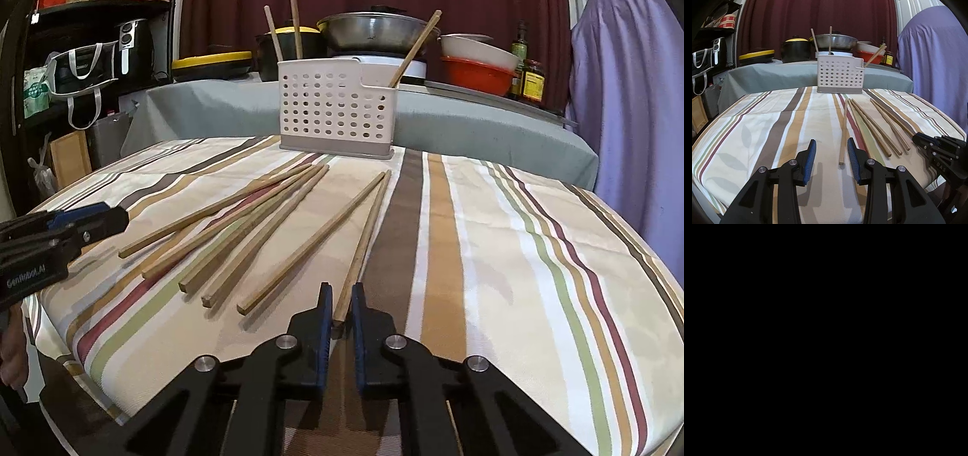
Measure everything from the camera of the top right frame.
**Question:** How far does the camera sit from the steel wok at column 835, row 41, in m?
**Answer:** 0.490m

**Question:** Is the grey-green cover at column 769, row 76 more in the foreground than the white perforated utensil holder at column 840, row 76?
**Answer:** Nope

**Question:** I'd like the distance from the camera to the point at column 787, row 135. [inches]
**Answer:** 7.1in

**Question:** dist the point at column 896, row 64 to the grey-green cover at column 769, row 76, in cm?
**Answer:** 111.5cm

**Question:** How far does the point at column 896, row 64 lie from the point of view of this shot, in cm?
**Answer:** 83.9cm

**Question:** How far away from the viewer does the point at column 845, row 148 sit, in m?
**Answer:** 0.162m

